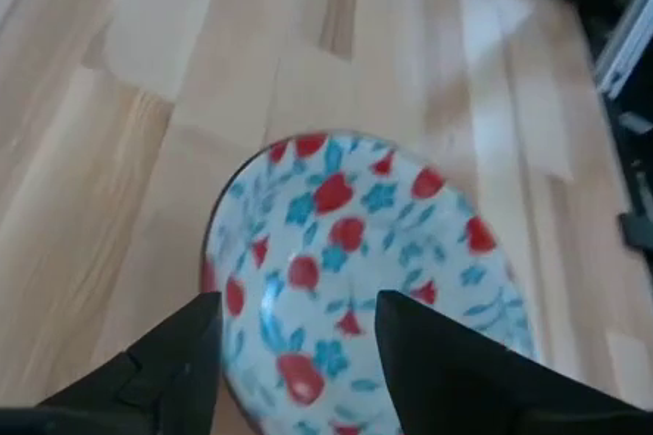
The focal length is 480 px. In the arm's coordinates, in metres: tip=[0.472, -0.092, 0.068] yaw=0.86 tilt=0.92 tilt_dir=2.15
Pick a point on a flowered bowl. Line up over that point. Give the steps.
Flowered bowl: pixel (343, 222)
Going straight down, the gripper lands at: (232, 372)
Offset right in the picture: about 0.044 m
Offset up in the picture: about 0.063 m
Picture right, in the arm's axes = (cos(yaw), sin(yaw)) = (cos(0.86), sin(0.86)) = (0.652, 0.758)
Picture up, in the arm's axes = (-sin(yaw), cos(yaw)) = (-0.758, 0.652)
Move = offset right * picture right + offset up * picture up = 0.044 * (0.652, 0.758) + 0.063 * (-0.758, 0.652) = (-0.019, 0.074) m
Goal = tip + move = (0.472, -0.092) + (-0.019, 0.074) = (0.453, -0.018) m
Distance to move = sqrt((-0.019)^2 + 0.074^2) = 0.076 m
Lined up to begin with (within 0.02 m)? 0.076 >= 0.02, so no
